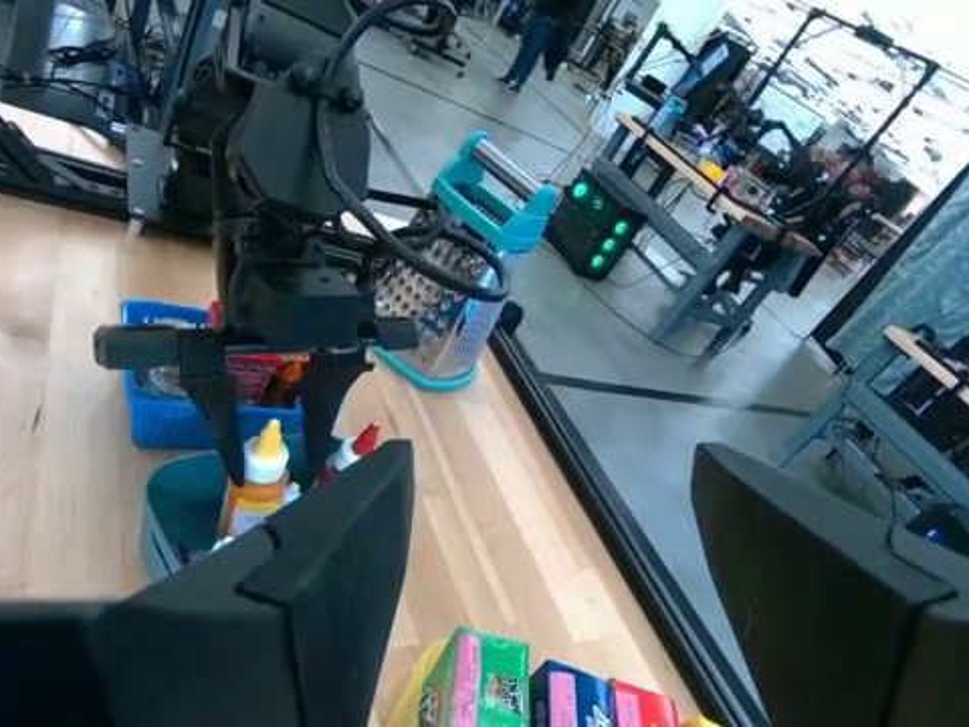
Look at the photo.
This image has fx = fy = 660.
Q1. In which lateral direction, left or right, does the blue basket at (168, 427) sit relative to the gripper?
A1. Left

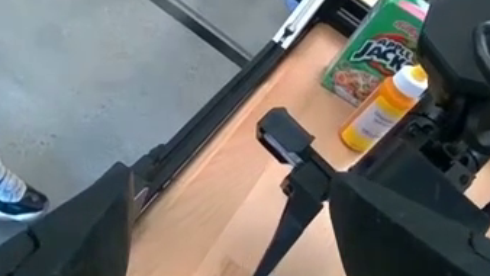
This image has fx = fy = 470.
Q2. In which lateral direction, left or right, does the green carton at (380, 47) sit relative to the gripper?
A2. Right

